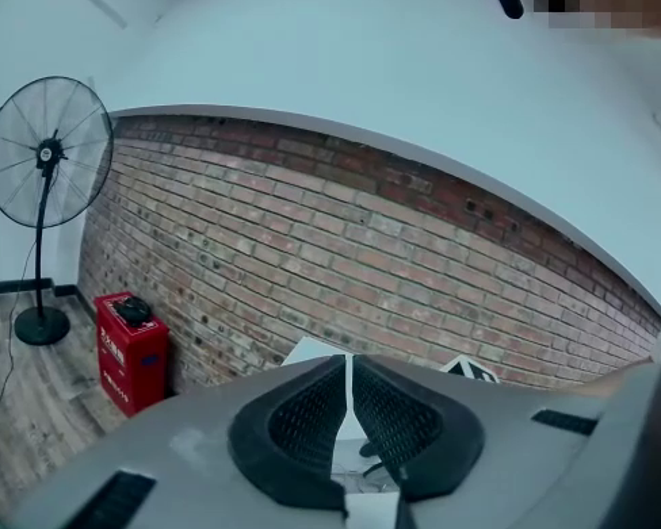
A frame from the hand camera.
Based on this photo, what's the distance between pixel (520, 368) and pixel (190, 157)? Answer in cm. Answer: 170.1 centimetres.
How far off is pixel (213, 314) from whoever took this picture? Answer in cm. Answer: 77.9 centimetres.
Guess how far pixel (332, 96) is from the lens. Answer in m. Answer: 0.532 metres.
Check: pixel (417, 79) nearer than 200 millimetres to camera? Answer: No.
